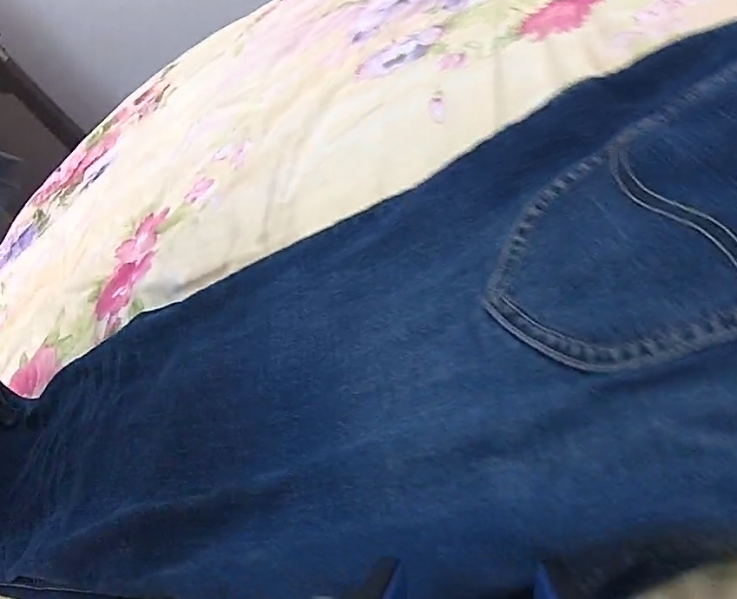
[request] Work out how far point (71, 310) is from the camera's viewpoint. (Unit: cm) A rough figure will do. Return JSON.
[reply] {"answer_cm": 59}
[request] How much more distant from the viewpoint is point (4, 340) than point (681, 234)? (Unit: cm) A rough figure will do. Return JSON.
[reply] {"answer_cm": 50}
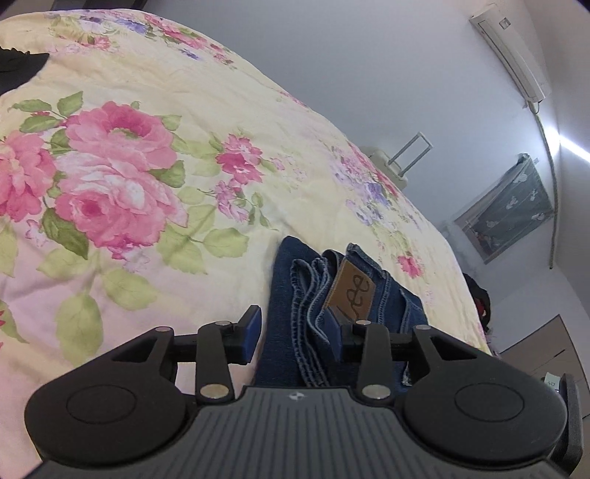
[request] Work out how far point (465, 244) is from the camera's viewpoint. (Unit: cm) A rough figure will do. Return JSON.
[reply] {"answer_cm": 237}
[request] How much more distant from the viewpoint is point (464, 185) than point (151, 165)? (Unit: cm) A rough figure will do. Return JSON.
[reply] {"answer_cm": 177}
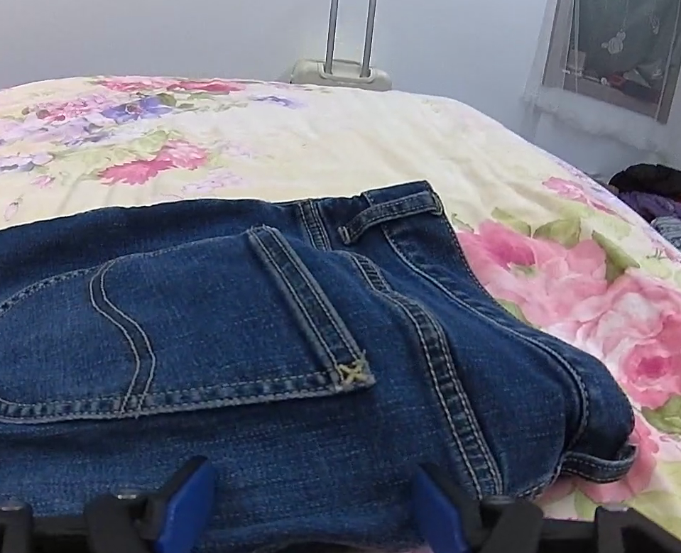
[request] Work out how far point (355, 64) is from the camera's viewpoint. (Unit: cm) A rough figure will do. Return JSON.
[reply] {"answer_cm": 183}
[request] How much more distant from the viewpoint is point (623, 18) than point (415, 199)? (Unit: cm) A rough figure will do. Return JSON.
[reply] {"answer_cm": 168}
